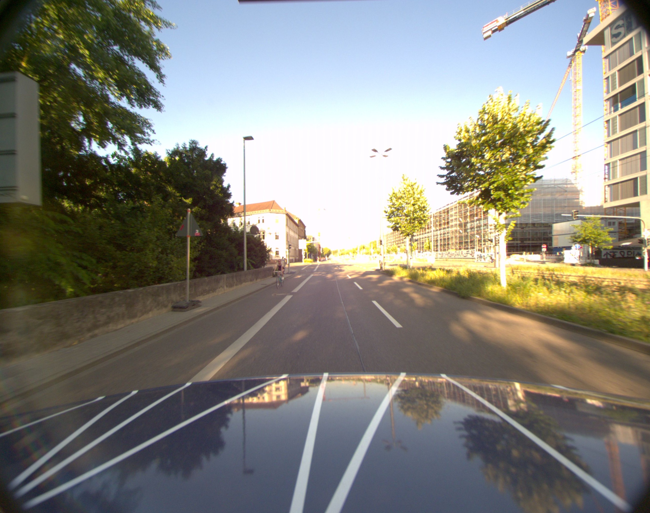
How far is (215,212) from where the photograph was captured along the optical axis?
12.0 metres

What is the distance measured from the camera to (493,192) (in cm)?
753

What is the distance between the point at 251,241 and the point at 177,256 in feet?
26.9

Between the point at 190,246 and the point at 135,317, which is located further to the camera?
the point at 190,246

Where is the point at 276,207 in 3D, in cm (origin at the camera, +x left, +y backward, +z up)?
(1205, -5503, 1235)

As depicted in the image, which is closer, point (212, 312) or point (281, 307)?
point (212, 312)

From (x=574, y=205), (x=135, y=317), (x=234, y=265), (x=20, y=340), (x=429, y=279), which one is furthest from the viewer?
(x=574, y=205)

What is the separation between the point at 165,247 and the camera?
25.9ft

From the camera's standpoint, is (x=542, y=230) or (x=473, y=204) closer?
(x=473, y=204)

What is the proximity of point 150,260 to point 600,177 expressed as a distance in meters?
96.2

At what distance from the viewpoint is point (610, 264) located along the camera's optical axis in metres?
27.8

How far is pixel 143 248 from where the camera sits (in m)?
7.09

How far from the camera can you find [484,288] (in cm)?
774

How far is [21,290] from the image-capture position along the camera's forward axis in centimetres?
423

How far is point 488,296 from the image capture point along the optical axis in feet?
23.7

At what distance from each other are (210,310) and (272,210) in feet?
158

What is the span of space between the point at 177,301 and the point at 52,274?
259 centimetres

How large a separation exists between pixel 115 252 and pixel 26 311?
331 centimetres

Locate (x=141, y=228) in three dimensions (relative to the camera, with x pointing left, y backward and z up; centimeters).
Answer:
(588, -726, 96)

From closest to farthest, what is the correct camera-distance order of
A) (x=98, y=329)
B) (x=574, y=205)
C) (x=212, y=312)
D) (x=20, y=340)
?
(x=20, y=340)
(x=98, y=329)
(x=212, y=312)
(x=574, y=205)

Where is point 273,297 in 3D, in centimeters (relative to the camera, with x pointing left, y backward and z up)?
(228, -991, -169)

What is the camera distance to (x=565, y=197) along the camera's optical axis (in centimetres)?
6064

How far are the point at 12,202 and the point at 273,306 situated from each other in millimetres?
6075
